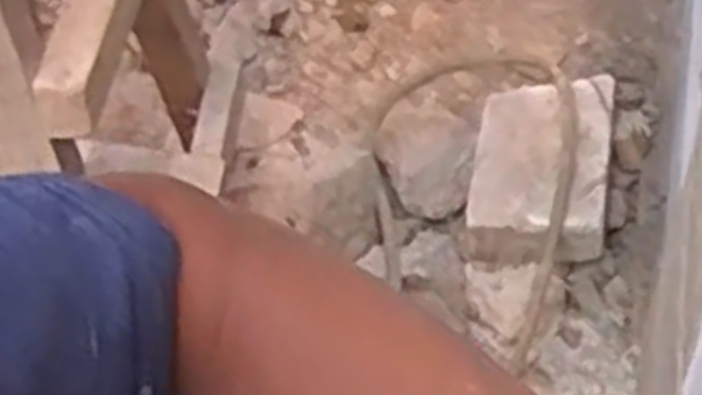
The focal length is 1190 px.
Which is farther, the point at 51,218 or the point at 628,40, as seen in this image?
the point at 628,40

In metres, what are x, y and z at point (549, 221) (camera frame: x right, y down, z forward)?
(0.265, 0.032, 1.574)

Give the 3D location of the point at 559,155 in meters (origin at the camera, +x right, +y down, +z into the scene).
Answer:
(0.289, -0.058, 1.630)

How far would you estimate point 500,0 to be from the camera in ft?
6.429

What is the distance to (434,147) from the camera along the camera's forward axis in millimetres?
1645

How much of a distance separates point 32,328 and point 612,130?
1505mm

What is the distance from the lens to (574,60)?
6.124ft

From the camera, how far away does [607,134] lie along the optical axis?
65.67 inches

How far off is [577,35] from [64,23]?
3.430 feet

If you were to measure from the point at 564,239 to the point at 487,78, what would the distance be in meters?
0.373

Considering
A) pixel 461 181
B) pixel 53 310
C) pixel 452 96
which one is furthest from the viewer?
pixel 452 96

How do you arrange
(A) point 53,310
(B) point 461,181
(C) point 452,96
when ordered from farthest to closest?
(C) point 452,96
(B) point 461,181
(A) point 53,310

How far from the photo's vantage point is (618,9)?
6.471 ft

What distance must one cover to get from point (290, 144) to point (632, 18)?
2.018 feet

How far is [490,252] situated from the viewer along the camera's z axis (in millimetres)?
1646

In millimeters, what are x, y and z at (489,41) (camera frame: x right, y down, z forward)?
(223, -251, 1906)

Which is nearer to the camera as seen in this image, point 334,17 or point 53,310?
point 53,310

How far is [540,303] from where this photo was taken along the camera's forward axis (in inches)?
65.06

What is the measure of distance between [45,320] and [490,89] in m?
1.596

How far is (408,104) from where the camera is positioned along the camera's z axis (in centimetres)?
182.4

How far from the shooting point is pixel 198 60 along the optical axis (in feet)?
5.237

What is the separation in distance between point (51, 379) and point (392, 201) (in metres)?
1.404

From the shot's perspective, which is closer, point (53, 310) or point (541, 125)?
point (53, 310)
